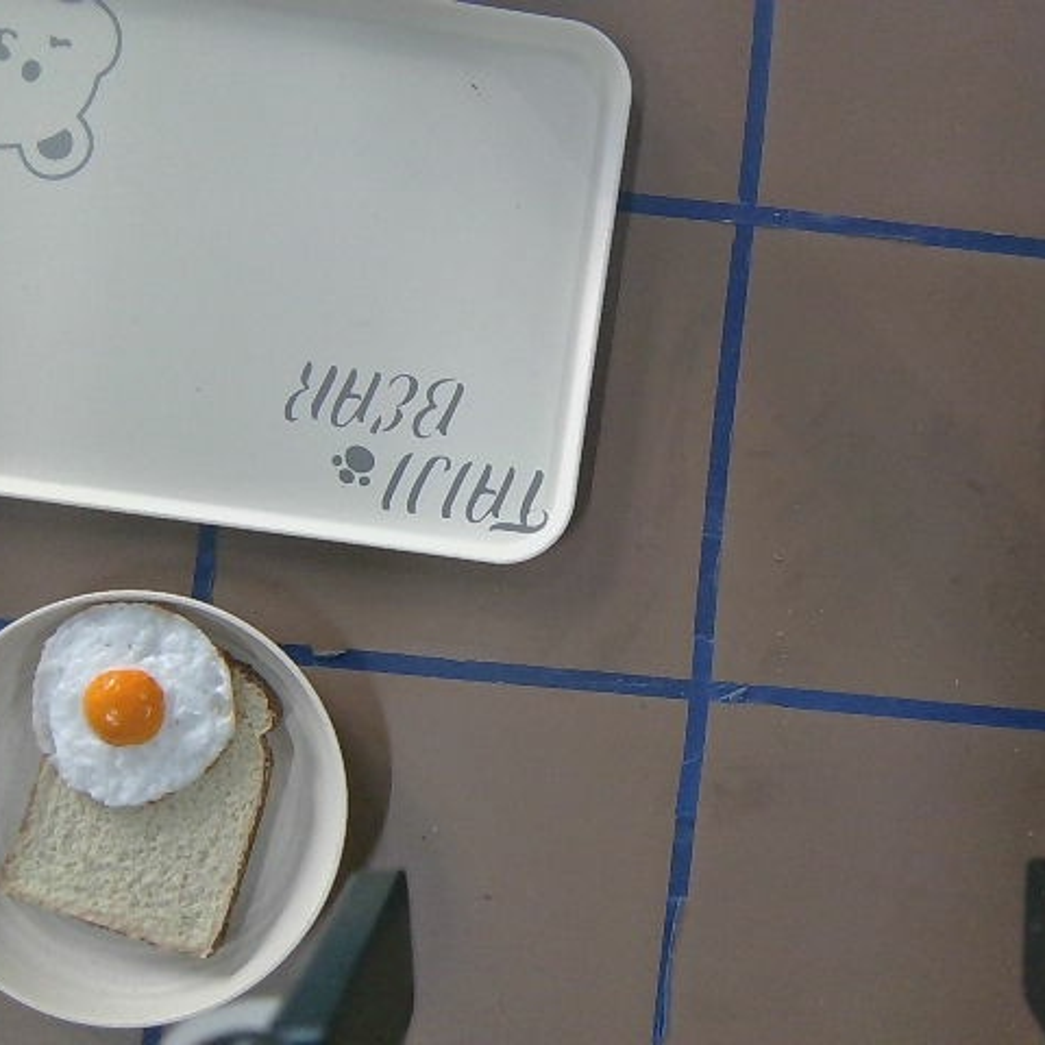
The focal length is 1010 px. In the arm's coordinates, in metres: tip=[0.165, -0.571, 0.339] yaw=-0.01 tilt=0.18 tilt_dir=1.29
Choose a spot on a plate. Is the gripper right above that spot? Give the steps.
Plate: at (72, 969)
Where the gripper would land: (632, 695)
Offset right in the image ≈ -0.264 m
Offset up in the image ≈ -0.122 m
Image right, in the arm's axes = (cos(yaw), sin(yaw)) = (cos(-0.01), sin(-0.01)) = (1.000, -0.010)
Image up, in the arm's axes = (-sin(yaw), cos(yaw)) = (0.010, 1.000)
Move = offset right × image right + offset up × image up = -0.264 × (1.000, -0.010) + (-0.122) × (0.010, 1.000) = (-0.265, -0.119) m
New position = tip + move = (0.165, -0.571) + (-0.265, -0.119) = (-0.100, -0.690) m
Length of the move = √((-0.265)² + (-0.119)²) = 0.290 m
Lined up (within 0.02 m)? 0.290 ≥ 0.02, so no
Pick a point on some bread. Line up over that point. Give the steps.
Bread: at (149, 871)
Where the gripper would land: (632, 695)
Offset right in the image ≈ -0.225 m
Offset up in the image ≈ -0.075 m
Image right, in the arm's axes = (cos(yaw), sin(yaw)) = (cos(-0.01), sin(-0.01)) = (1.000, -0.010)
Image up, in the arm's axes = (-sin(yaw), cos(yaw)) = (0.010, 1.000)
Move = offset right × image right + offset up × image up = -0.225 × (1.000, -0.010) + (-0.075) × (0.010, 1.000) = (-0.226, -0.073) m
New position = tip + move = (0.165, -0.571) + (-0.226, -0.073) = (-0.061, -0.644) m
Length of the move = √((-0.226)² + (-0.073)²) = 0.237 m
Lined up to begin with (within 0.02 m)? 0.237 ≥ 0.02, so no
